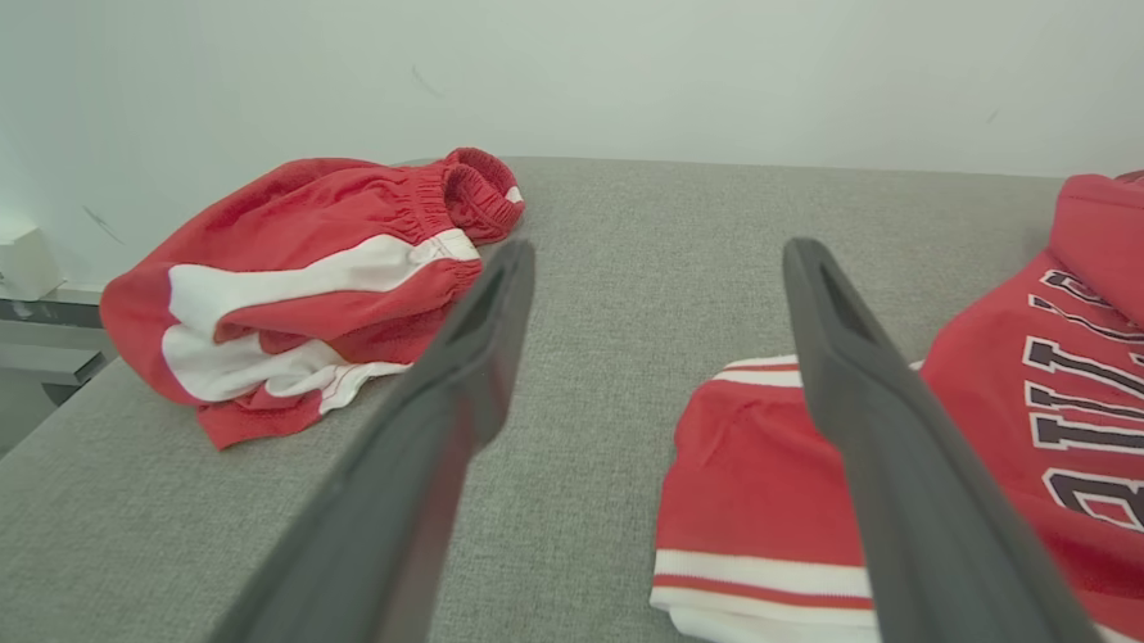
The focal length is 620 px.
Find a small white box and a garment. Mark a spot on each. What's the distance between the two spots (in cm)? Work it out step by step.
Small white box: pixel (3, 249), depth ≈ 71.3 cm
Garment: pixel (288, 300), depth ≈ 24.3 cm
Difference in the image plane ≈ 64.8 cm
Depth difference = 71.3 − 24.3 = 47.0 cm
Straight-line distance = √(difference in the image plane² + depth difference²) = √(64.8² + 47.0²) = 80.1 cm
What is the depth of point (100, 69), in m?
0.652
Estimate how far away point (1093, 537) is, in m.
0.188
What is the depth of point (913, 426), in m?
0.071
